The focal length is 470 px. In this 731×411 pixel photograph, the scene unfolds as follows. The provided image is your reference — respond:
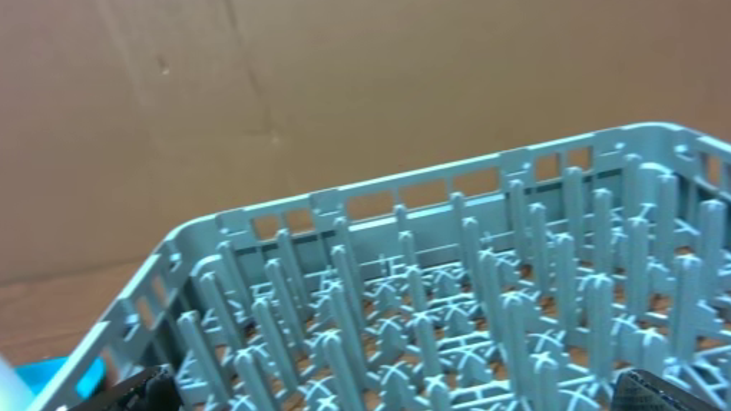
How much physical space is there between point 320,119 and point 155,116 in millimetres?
203

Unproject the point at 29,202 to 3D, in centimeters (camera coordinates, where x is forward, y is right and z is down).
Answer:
(64.8, -44.9, -0.3)

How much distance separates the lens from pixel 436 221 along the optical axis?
18.12 inches

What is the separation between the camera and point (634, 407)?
8.3cm

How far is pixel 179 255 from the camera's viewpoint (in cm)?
43.1

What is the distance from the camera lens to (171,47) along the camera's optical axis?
0.56m

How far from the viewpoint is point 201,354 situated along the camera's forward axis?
344 mm

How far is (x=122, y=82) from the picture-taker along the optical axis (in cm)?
57.8

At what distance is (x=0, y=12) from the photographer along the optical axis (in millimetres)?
554

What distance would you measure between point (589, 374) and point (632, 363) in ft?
0.11

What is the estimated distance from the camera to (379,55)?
1.812ft

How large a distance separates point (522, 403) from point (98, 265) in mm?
625

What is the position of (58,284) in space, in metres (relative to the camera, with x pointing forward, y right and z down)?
(0.666, -0.427, 0.110)

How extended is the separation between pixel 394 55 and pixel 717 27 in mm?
380

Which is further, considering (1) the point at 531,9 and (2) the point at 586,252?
(1) the point at 531,9

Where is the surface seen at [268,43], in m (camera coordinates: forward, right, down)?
(0.553, -0.111, -0.187)

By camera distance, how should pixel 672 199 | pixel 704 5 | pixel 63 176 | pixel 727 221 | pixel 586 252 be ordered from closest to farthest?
pixel 727 221 < pixel 672 199 < pixel 586 252 < pixel 704 5 < pixel 63 176

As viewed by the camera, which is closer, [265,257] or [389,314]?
[389,314]

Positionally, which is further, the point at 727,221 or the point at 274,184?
the point at 274,184

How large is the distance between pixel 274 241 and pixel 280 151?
18.0 cm

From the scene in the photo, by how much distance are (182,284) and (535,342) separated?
304 mm

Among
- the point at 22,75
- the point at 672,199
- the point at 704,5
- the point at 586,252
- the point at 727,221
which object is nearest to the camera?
the point at 727,221

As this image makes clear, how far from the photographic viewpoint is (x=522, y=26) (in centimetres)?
53.3
